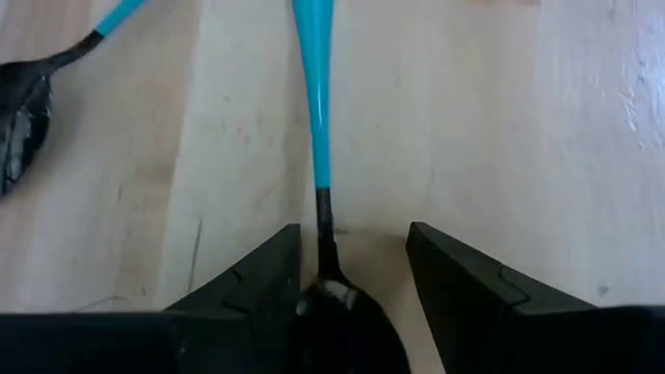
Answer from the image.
Which side of the spoon at (26, 74) needs a block so the teal handle at (313, 21) can't slide sideways into it, left or right, from the camera's view?
a) left
b) right
Answer: b) right
For someone facing the camera, would it be right to tell them the teal handle at (313, 21) is on their right compared to the spoon at (26, 74)?
a) no
b) yes
Answer: a) no
